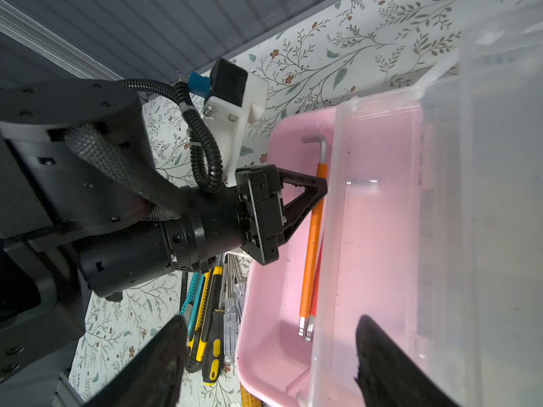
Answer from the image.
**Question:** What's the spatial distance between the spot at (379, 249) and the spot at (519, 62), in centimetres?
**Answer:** Looks like 12.7 centimetres.

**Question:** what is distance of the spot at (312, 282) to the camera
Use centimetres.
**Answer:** It's 26.2 centimetres away.

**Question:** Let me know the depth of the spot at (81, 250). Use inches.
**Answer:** Around 5.3 inches.

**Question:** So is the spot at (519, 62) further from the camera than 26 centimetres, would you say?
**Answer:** no

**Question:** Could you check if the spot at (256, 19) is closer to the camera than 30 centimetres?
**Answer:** no

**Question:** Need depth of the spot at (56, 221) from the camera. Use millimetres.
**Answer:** It's roughly 113 millimetres from the lens.

